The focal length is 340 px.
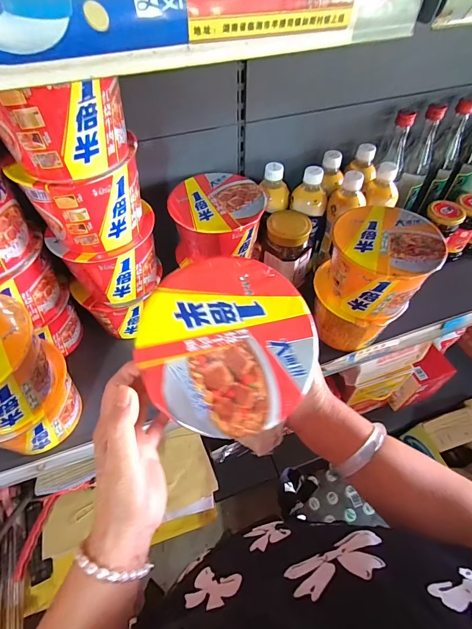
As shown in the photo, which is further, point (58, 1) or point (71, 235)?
point (71, 235)

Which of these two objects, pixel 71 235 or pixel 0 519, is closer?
pixel 71 235

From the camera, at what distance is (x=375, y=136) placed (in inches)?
22.58

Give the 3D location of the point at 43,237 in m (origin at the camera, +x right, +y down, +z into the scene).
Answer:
(-0.254, -0.102, 0.445)

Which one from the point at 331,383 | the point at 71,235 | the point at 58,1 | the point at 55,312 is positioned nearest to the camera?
the point at 58,1

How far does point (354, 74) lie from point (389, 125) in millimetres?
158

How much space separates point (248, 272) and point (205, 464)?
2.230 feet

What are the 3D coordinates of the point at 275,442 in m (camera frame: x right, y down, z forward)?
(0.041, 0.133, 0.350)

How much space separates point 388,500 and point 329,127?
541 millimetres

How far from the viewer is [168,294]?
27.4 cm

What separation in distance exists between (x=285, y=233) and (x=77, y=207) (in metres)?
0.303

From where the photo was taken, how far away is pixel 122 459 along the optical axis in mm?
232

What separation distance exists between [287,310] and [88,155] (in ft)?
0.794

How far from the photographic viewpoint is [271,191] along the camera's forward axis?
561 mm

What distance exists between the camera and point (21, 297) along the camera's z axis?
0.431m

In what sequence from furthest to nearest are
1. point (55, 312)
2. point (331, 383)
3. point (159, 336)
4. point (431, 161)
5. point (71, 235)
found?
point (331, 383) > point (431, 161) > point (55, 312) > point (71, 235) > point (159, 336)

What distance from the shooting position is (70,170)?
1.068ft

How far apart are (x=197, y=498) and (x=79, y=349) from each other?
46.0cm

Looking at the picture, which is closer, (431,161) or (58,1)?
(58,1)

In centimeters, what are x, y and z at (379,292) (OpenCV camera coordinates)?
(18.6, -2.9, 43.8)

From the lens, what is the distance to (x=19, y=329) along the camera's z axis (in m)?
0.357

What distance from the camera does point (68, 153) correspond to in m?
0.314

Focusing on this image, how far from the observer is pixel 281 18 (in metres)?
0.164
